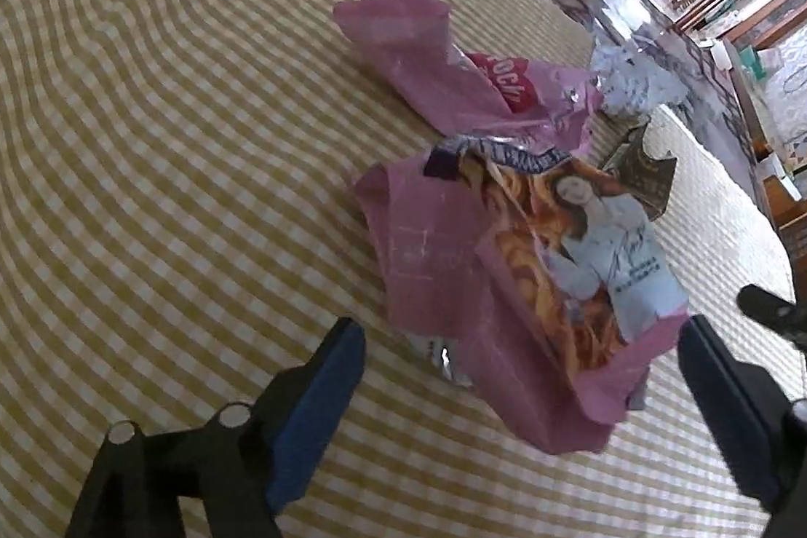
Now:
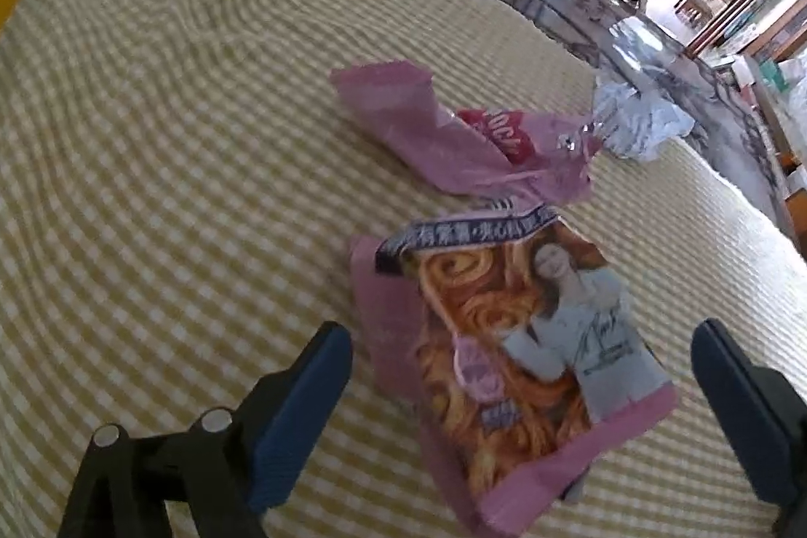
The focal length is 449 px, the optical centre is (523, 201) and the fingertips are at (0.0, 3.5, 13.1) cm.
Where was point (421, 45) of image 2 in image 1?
out of view
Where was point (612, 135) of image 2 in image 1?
[606, 95]
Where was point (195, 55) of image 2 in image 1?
out of view
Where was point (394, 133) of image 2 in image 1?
[399, 69]
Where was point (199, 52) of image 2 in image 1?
out of view
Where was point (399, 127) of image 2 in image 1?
[405, 62]
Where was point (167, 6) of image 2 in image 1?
out of view
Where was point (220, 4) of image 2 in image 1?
out of view
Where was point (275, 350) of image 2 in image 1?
[266, 291]
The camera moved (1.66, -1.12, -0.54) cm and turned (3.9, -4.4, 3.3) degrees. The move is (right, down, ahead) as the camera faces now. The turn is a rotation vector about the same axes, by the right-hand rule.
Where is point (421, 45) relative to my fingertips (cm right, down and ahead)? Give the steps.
Match in image 1: out of view, so can't triangulate
Depth by eye ≈ 29.1 cm
Right of the camera ≈ -7.0 cm
Down from the camera ≈ -10.8 cm
Offset = (right, down, depth) - fingertips = (-7.0, -10.8, 29.1) - (0.0, 3.5, 13.1) = (-7.0, -14.3, 16.0) cm
Between the fingers? no
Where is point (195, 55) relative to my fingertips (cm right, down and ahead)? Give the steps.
Match in image 1: out of view, so can't triangulate
Depth by eye ≈ 17.4 cm
Right of the camera ≈ -16.7 cm
Down from the camera ≈ -7.4 cm
Offset = (right, down, depth) - fingertips = (-16.7, -7.4, 17.4) - (0.0, 3.5, 13.1) = (-16.7, -10.9, 4.3) cm
Between the fingers? no
